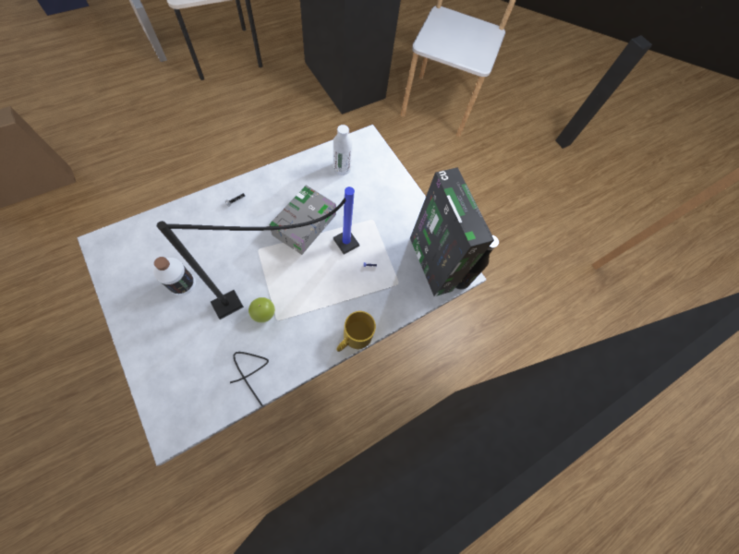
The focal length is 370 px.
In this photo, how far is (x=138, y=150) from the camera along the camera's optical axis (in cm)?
211.6

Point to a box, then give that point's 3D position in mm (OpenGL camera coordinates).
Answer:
(449,232), at (178, 100, -828)

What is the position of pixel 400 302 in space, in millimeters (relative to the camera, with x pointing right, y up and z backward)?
(84, -69, -1014)

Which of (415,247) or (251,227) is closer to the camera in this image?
(251,227)

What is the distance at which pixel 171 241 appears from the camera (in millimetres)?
630

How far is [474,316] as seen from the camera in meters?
1.90

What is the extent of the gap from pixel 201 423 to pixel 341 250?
0.55 m

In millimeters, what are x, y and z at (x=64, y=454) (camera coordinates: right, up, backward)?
(-1244, -724, -1513)

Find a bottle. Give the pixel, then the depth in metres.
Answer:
[342,151], 1.064 metres

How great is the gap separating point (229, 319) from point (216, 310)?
0.04m

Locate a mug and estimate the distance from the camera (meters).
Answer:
[357, 331], 0.968 meters

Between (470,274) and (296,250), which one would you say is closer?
(470,274)

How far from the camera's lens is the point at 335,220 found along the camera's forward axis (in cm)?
109.6

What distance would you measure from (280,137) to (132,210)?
2.989 feet

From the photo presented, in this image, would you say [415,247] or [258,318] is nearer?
[258,318]

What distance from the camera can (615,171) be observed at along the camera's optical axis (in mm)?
2373

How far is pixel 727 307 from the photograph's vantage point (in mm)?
487

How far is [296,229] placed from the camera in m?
1.00

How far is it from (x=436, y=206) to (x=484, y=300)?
47.55 inches

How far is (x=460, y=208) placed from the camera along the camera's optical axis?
786mm
